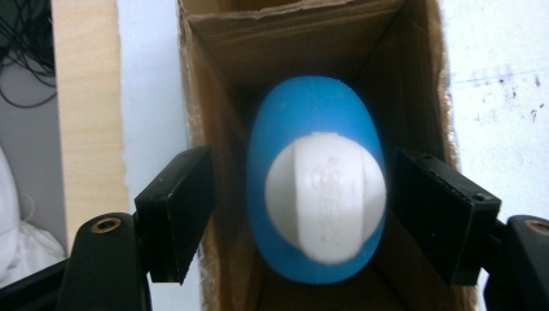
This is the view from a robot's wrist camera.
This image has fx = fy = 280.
The spot at 241,29 vs the spot at 444,165: is the first one farther from the camera? Return a boolean.
True

What's the depth of the spot at 197,195 in this frame? A rough figure will do.
85 mm.

Of the two, the spot at 9,171 and the spot at 474,253, which one is farther back?
Probably the spot at 9,171.

which one closer to camera, the spot at 241,47 or the spot at 462,84?
The spot at 241,47 sits closer.

What's the distance between the spot at 9,171 and the spot at 241,29? A rough figure will do.
I'd say 1298 mm.

Can you measure the spot at 462,84 to the spot at 197,195? A rough figure will do.
Close to 280 mm.

